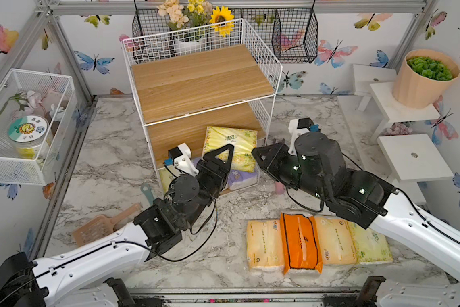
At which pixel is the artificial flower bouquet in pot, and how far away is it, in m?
(190, 19), 0.866 m
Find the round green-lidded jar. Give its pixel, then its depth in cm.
(27, 132), 66.1 cm
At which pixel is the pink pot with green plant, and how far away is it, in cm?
(423, 78), 79.1 cm
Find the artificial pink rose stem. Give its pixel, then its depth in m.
(49, 103), 0.800 m
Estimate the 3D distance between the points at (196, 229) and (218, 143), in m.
0.196
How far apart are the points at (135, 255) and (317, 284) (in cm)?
52.6
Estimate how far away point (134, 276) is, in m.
0.818
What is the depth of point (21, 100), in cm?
77.3
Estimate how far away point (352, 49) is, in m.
1.109
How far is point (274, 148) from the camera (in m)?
0.609
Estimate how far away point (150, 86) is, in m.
0.678
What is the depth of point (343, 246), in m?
0.813
